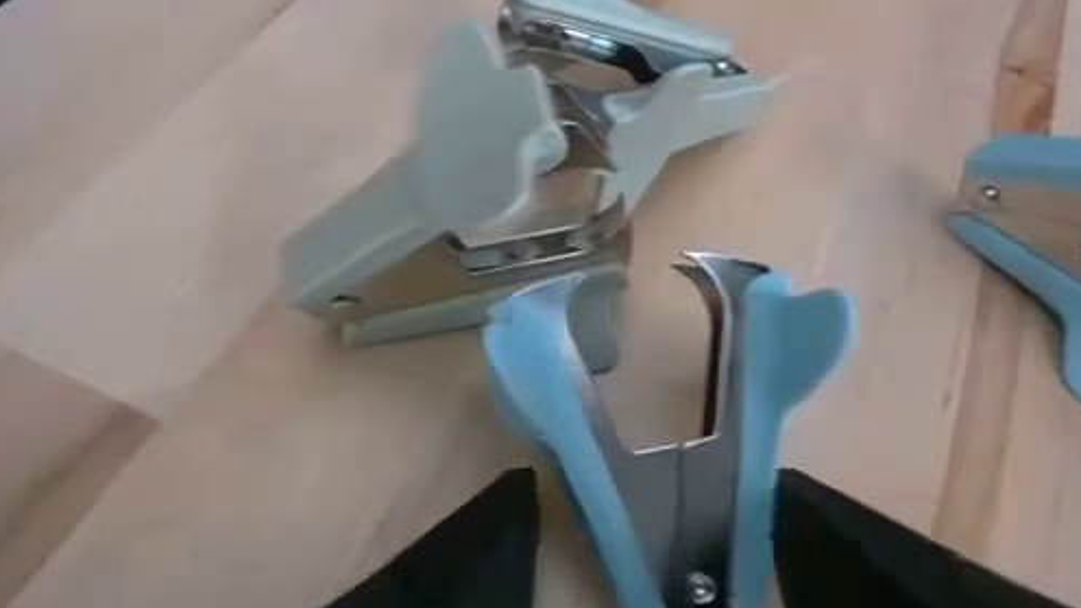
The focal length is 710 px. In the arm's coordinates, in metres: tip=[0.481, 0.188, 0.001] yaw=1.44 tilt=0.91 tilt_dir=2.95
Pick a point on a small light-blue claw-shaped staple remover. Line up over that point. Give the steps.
Small light-blue claw-shaped staple remover: pixel (674, 454)
Where the gripper would land: (663, 493)
Gap right in the image ≈ -0.001 m
Gap up in the image ≈ 0.000 m
Image right, in the arm's axes = (cos(yaw), sin(yaw)) = (cos(1.44), sin(1.44)) = (0.130, 0.991)
Image up, in the arm's axes = (-sin(yaw), cos(yaw)) = (-0.991, 0.130)
Move = gap right × image right + gap up × image up = -0.001 × (0.130, 0.991) + 0.000 × (-0.991, 0.130) = (0.000, -0.001) m
New position = tip + move = (0.481, 0.188) + (0.000, -0.001) = (0.481, 0.187) m
Length of the move = √(0.000² + (-0.001)²) = 0.001 m
Lined up before the move (within 0.02 m)? 0.001 < 0.02, so yes
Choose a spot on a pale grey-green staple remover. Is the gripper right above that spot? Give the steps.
Pale grey-green staple remover: pixel (506, 190)
Where the gripper would land: (663, 493)
Gap right in the image ≈ -0.025 m
Gap up in the image ≈ 0.021 m
Image right, in the arm's axes = (cos(yaw), sin(yaw)) = (cos(1.44), sin(1.44)) = (0.130, 0.991)
Image up, in the arm's axes = (-sin(yaw), cos(yaw)) = (-0.991, 0.130)
Move = gap right × image right + gap up × image up = -0.025 × (0.130, 0.991) + 0.021 × (-0.991, 0.130) = (-0.024, -0.022) m
New position = tip + move = (0.481, 0.188) + (-0.024, -0.022) = (0.457, 0.166) m
Length of the move = √((-0.024)² + (-0.022)²) = 0.033 m
Lined up (within 0.02 m)? 0.033 ≥ 0.02, so no
